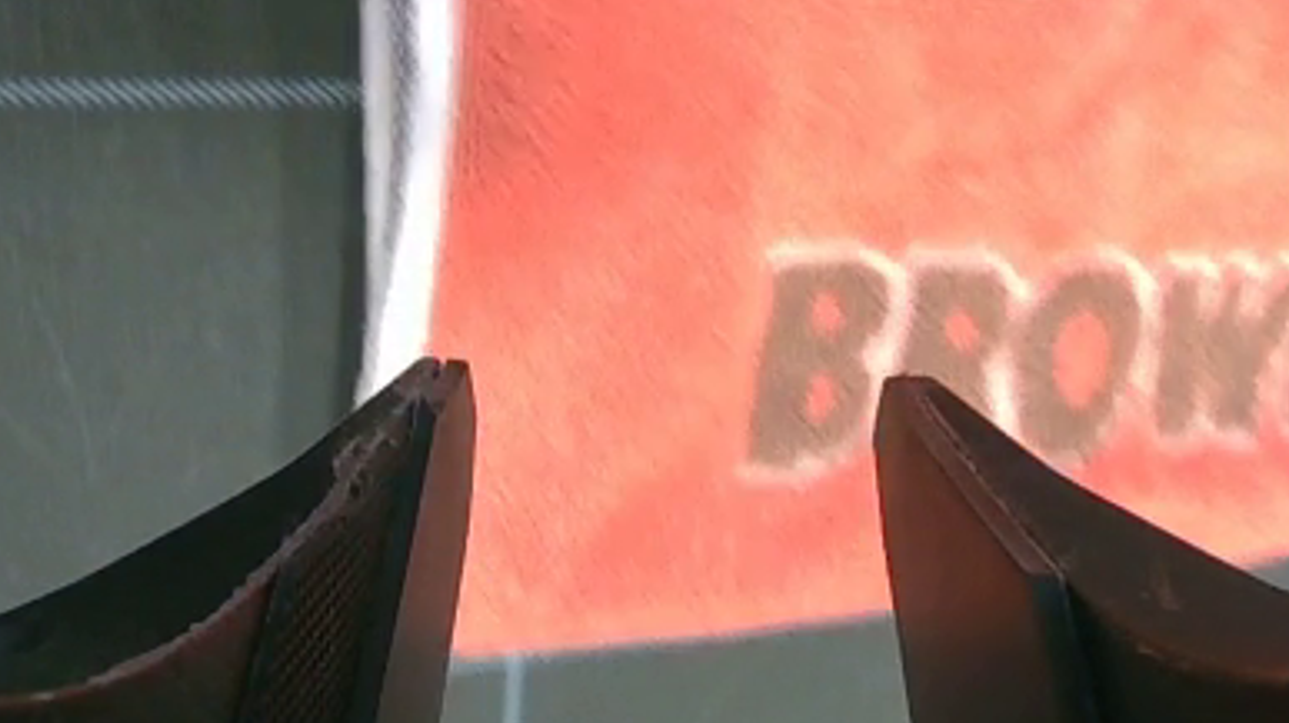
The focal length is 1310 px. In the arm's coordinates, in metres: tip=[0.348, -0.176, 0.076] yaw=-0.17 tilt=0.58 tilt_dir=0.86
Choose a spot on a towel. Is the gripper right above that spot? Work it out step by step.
Towel: at (1280, 201)
Going straight down, the gripper lands at: (582, 267)
Gap right in the picture ≈ 0.130 m
Gap up in the picture ≈ -0.008 m (measured parallel to the ground, though from here the point appears above the landing spot)
Picture right, in the arm's axes = (cos(yaw), sin(yaw)) = (cos(-0.17), sin(-0.17)) = (0.986, -0.169)
Picture up, in the arm's axes = (-sin(yaw), cos(yaw)) = (0.169, 0.986)
Move = gap right × picture right + gap up × picture up = 0.130 × (0.986, -0.169) + (-0.008) × (0.169, 0.986) = (0.127, -0.030) m
Goal = tip + move = (0.348, -0.176) + (0.127, -0.030) = (0.475, -0.206) m
Distance to move = √(0.127² + (-0.030)²) = 0.130 m
Lined up (within 0.02 m)? 0.130 ≥ 0.02, so no
